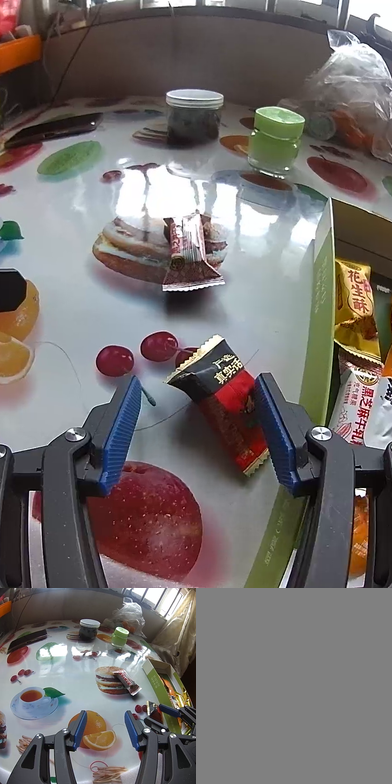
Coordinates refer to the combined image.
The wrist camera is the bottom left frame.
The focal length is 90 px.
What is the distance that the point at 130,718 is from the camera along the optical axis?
94 millimetres

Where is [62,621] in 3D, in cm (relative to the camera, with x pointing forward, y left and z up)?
(37.4, 19.4, 33.9)

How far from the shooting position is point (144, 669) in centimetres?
25.4

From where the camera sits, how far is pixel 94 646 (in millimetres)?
273

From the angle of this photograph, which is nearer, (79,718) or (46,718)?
(79,718)

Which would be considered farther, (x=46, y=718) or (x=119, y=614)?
(x=119, y=614)

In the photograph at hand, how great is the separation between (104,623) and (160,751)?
1.746 ft

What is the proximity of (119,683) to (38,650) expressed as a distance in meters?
0.246

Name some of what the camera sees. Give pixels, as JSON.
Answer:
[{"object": "phone", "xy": [28, 639]}]

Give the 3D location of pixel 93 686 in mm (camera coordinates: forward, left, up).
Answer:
(189, 9, 0)

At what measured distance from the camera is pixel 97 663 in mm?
230

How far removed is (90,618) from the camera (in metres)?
0.442

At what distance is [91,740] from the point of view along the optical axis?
130 millimetres

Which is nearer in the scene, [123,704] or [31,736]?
[31,736]

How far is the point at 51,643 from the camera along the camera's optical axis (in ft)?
0.804

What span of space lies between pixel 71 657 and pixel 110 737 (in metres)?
0.200

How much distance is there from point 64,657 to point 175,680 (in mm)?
381

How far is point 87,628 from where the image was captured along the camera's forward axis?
0.262m
